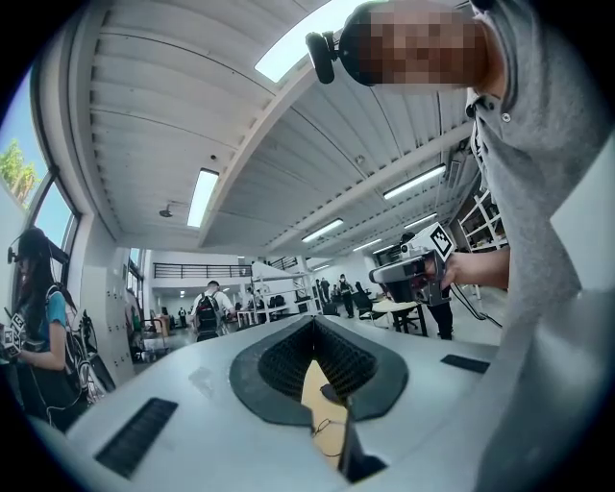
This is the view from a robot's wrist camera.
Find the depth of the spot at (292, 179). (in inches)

80.4 in

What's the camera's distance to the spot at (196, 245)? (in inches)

109.2 in

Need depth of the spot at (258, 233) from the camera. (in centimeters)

337.3 cm

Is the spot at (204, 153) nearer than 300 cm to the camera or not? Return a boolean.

true

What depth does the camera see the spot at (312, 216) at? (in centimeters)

312.0 cm

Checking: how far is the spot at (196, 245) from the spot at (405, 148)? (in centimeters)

440.6 cm

